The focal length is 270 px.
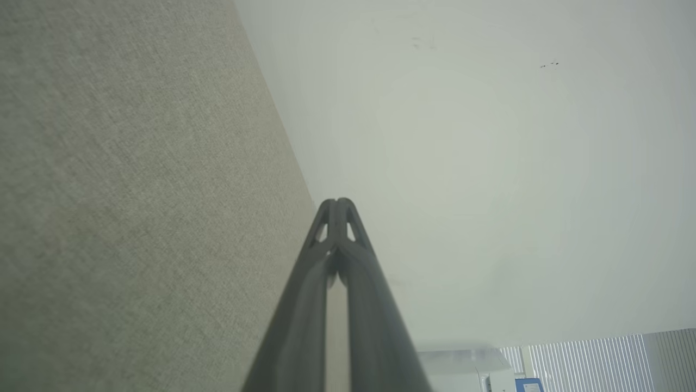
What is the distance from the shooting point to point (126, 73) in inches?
5.85

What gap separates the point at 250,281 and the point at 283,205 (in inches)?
3.90

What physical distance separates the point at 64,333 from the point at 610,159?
2.576 feet

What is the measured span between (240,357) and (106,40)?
0.23m

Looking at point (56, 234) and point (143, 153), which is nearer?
point (56, 234)

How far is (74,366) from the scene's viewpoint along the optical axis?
109 mm

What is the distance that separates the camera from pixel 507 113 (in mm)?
501

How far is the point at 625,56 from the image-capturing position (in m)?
0.44

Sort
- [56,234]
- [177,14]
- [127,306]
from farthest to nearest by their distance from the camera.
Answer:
1. [177,14]
2. [127,306]
3. [56,234]

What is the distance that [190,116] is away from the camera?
0.631ft

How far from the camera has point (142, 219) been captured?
148 millimetres

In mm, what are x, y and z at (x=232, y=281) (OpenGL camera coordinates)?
(-92, -75, -210)

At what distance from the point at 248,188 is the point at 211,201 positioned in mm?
51

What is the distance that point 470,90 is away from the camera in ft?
1.60

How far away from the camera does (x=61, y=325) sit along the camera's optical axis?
4.20 inches

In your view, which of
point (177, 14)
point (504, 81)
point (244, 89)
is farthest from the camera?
point (504, 81)

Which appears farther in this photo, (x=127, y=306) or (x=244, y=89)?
(x=244, y=89)

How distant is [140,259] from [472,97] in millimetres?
536

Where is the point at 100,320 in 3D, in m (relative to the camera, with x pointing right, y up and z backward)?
(-0.121, -0.065, -0.122)

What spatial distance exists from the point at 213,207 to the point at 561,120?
60.3 cm

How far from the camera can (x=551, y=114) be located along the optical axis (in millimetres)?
489

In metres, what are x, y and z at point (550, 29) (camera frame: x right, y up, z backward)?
(0.343, 0.267, -0.433)

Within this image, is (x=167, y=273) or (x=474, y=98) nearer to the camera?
(x=167, y=273)
